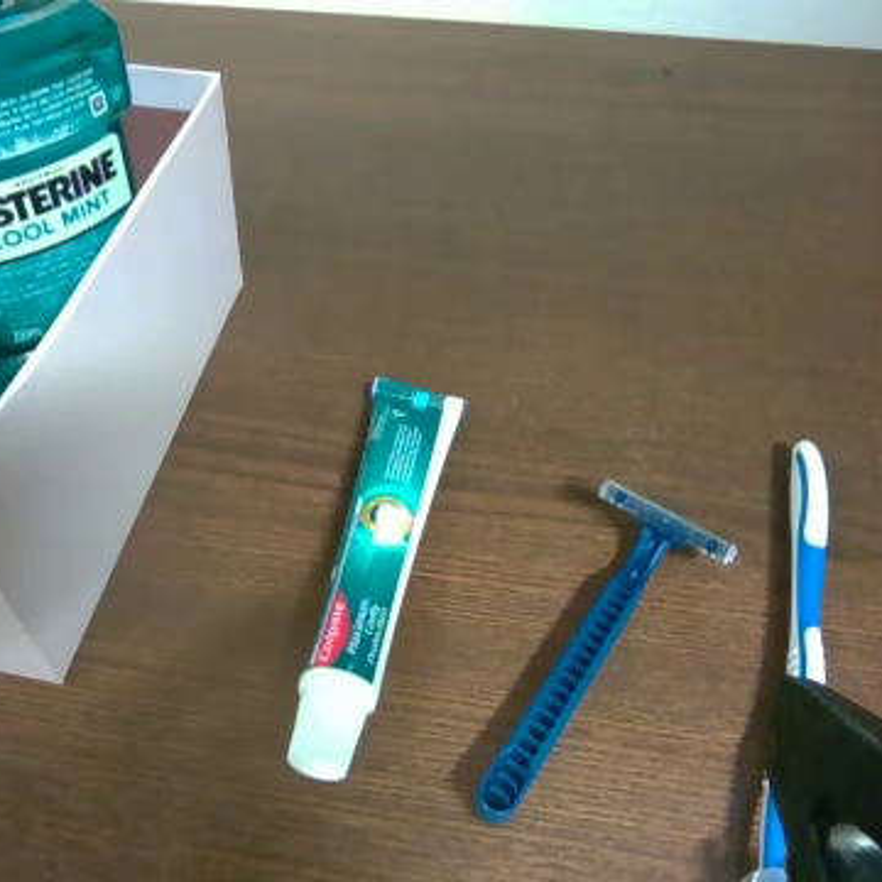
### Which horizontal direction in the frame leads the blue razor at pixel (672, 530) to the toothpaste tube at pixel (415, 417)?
left

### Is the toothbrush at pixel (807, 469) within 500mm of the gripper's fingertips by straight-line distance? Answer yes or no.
yes

